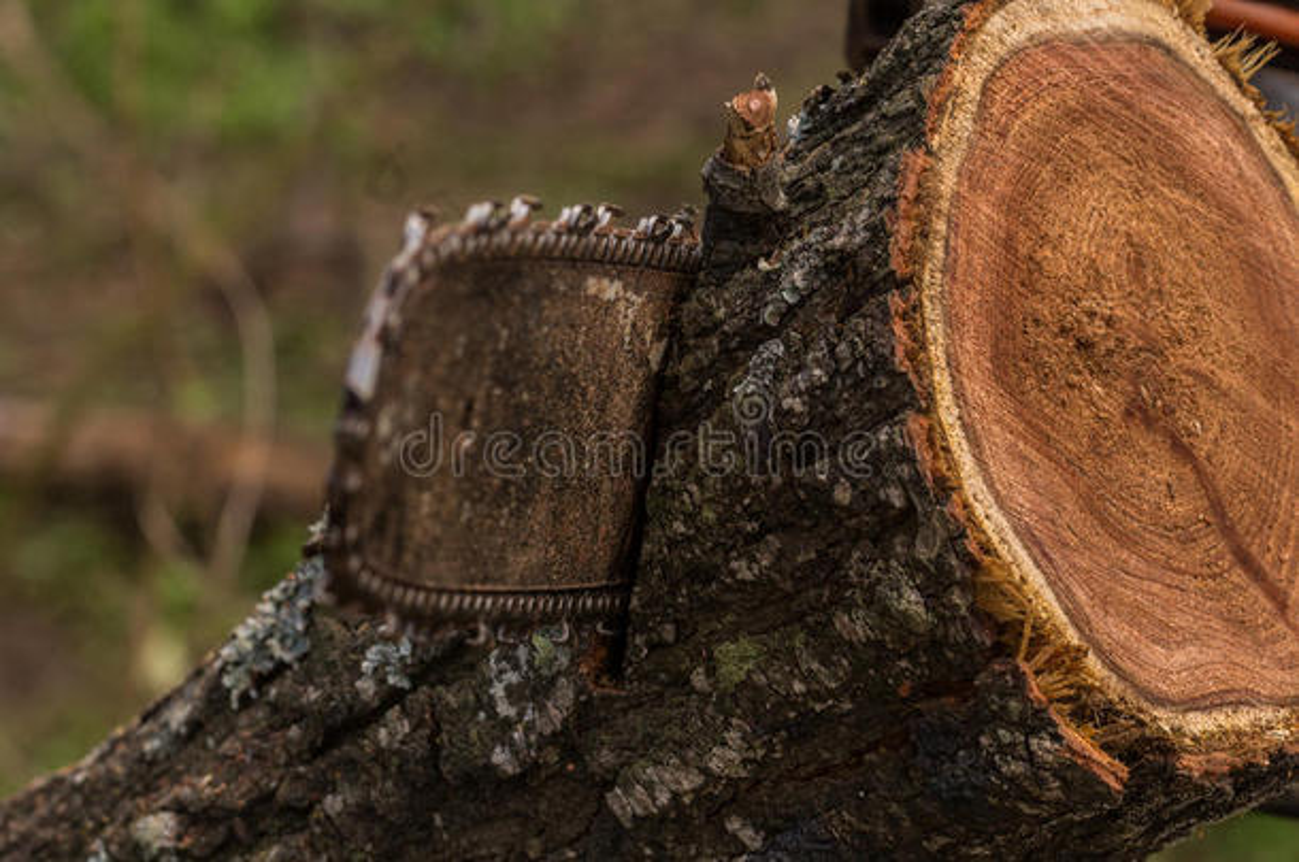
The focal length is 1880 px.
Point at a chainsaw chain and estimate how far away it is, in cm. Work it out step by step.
Location: (384, 333)
Edges: (397, 626), (537, 201)
Apparent size = sqrt((537 - 397)^2 + (626 - 201)^2) = 447 px
True size: about 9.0 cm
Distance = focal length * true size / apparent size = 1880 * 9.0 / 447 = 37.9 cm
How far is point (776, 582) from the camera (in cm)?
39.7
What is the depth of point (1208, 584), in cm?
42.7
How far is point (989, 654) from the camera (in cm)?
37.9
